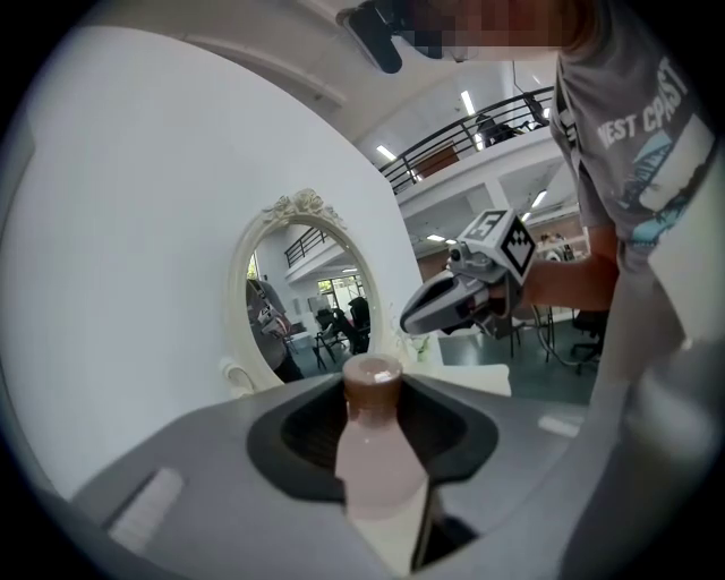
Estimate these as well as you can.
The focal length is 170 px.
**Question:** In the actual world, pixel (343, 176) is how far from pixel (412, 142) (meters)? Number only.
**Answer:** 6.223

**Question:** Which one is closer to the lens, pixel (225, 249) or pixel (289, 151), in this image?
**Answer:** pixel (225, 249)

**Question:** how about pixel (343, 176), is it farther than 2 metres from the camera
True or false?
**Answer:** false

**Question:** How far is it from pixel (225, 249) over to pixel (368, 231) (meters)? Number only.
**Answer:** 0.620

**Question:** pixel (368, 231) vs pixel (505, 263), which is further away
**Answer:** pixel (368, 231)

**Question:** distance camera pixel (412, 142)
Give it in meters. Number only.
**Answer:** 4.712

**Question:** Say the depth of pixel (455, 320). Give it in meters. Number only.
**Answer:** 0.179

